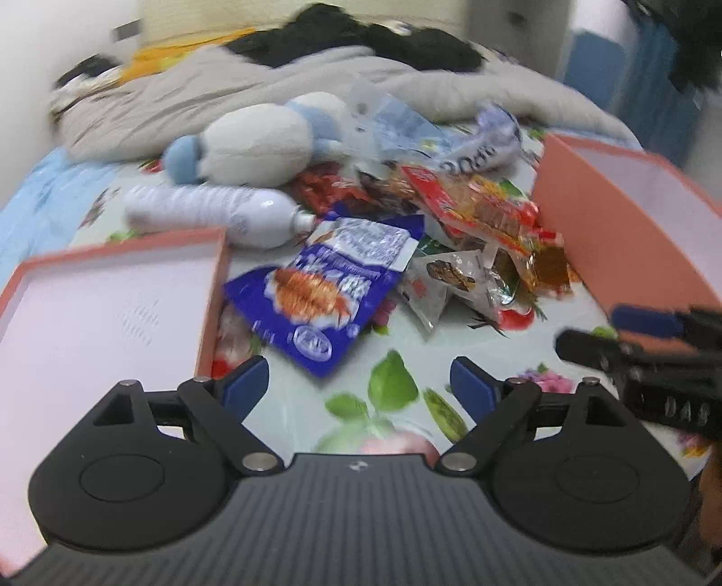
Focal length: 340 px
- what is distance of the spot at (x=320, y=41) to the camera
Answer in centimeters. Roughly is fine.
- About 68 centimeters.
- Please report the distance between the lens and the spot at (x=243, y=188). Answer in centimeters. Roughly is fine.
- About 32 centimeters.
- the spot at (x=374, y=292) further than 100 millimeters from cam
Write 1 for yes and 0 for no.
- 1
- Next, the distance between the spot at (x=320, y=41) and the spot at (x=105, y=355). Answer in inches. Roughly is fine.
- About 32 inches.
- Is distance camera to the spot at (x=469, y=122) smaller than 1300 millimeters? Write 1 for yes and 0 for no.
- 1
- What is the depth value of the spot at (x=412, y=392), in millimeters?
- About 237 millimeters.
